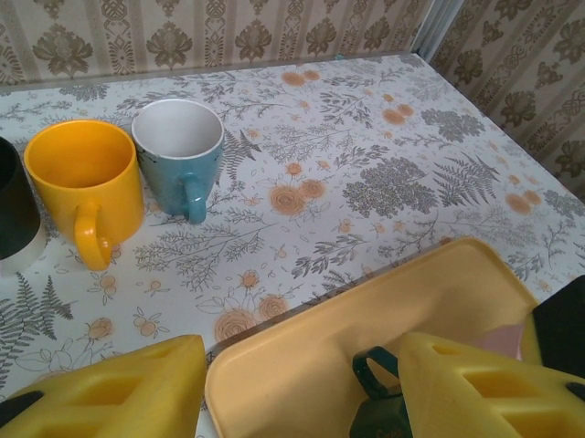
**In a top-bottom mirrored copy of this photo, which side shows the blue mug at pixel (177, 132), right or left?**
left

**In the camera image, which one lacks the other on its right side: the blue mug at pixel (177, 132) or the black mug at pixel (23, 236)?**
the blue mug

